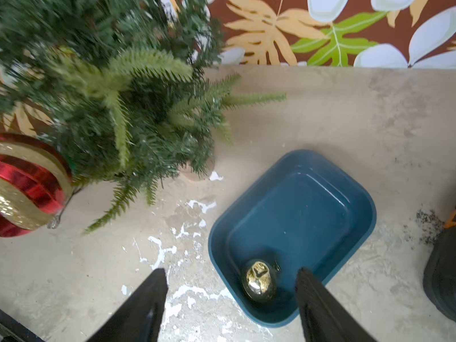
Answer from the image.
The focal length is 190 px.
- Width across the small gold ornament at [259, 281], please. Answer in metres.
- 0.052 metres
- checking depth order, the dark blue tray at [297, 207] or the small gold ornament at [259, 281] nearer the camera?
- the small gold ornament
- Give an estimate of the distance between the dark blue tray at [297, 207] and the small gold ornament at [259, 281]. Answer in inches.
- 5.7 inches
